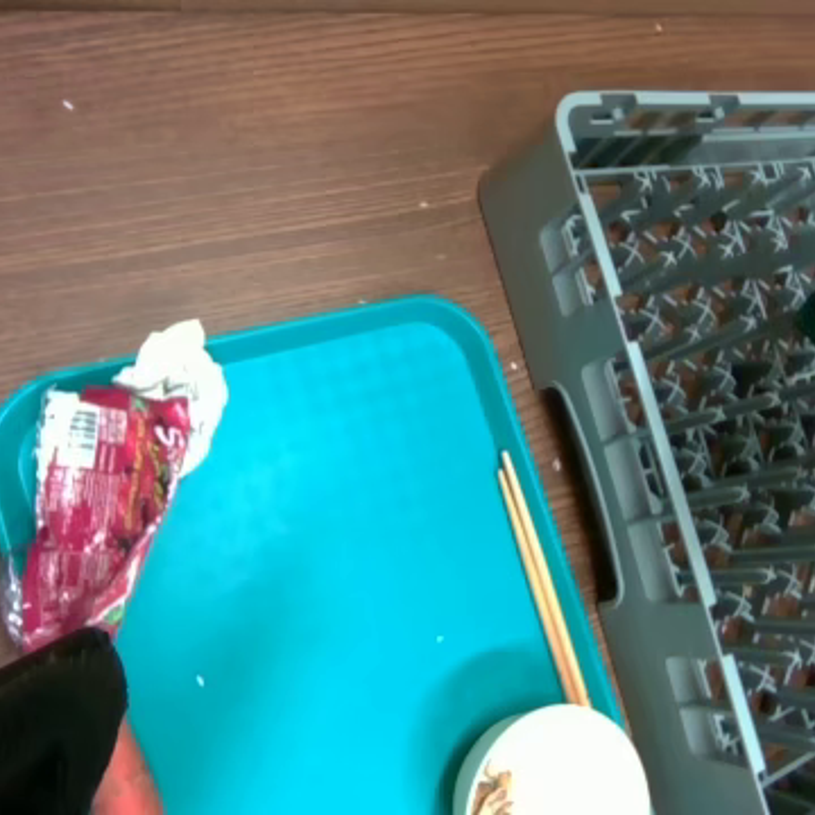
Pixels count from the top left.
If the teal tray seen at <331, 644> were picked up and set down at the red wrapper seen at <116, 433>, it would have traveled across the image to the left.
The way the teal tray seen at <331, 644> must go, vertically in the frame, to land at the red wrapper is up.
